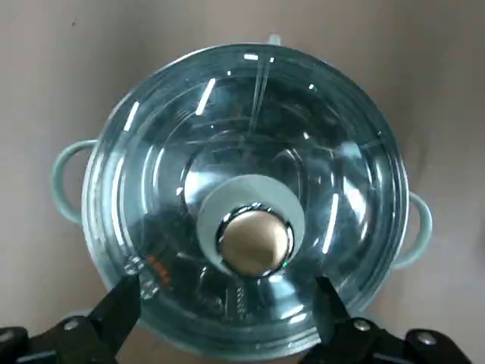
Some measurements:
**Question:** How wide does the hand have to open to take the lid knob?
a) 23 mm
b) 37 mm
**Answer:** b)

